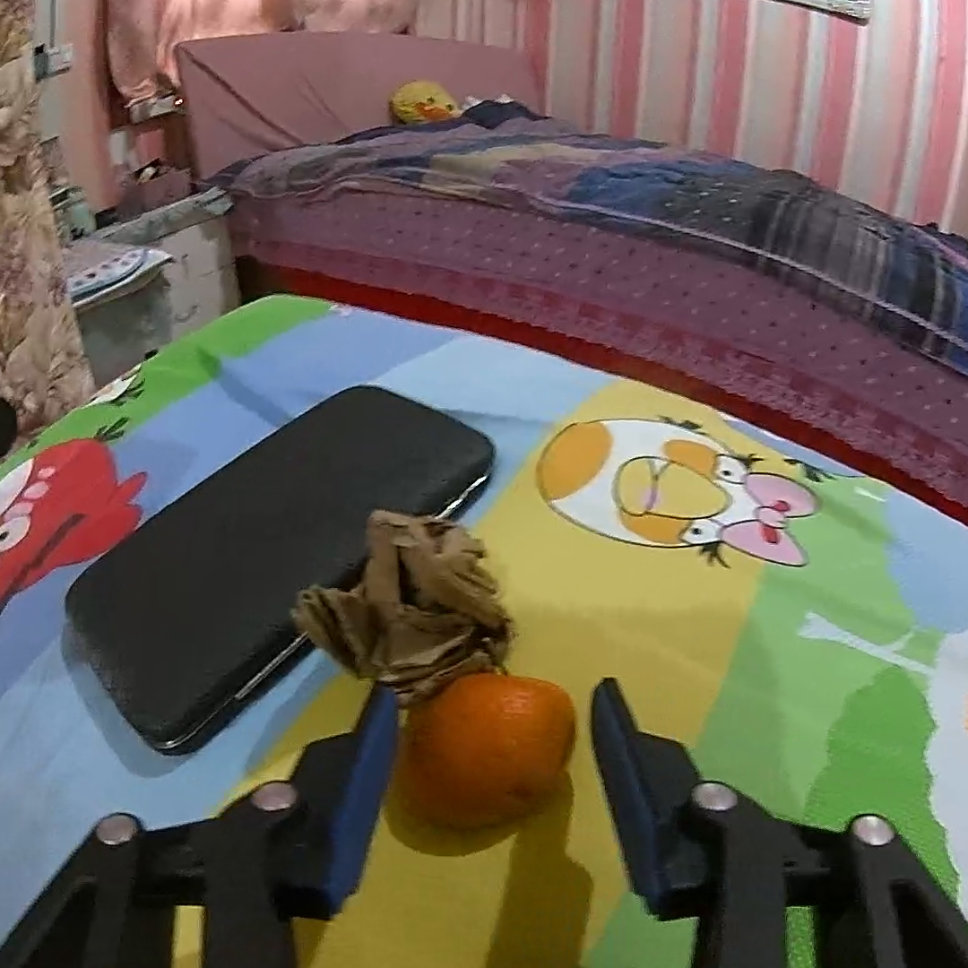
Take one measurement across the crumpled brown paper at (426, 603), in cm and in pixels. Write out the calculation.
True size ≈ 4.5 cm
Endpoints: (359, 678), (481, 542)
Apparent size = √((481 − 359)² + (678 − 542)²) = 183 px
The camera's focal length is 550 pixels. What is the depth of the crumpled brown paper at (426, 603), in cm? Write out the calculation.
Depth = focal length × true size ÷ apparent size = 550 × 4.5 ÷ 183 = 13.5 cm
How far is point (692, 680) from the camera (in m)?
0.15
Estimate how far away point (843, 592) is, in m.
0.16
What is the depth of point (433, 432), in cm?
19.9
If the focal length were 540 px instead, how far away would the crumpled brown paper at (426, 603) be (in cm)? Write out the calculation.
Depth = focal length × true size ÷ apparent size = 540 × 4.5 ÷ 183 = 13.3 cm
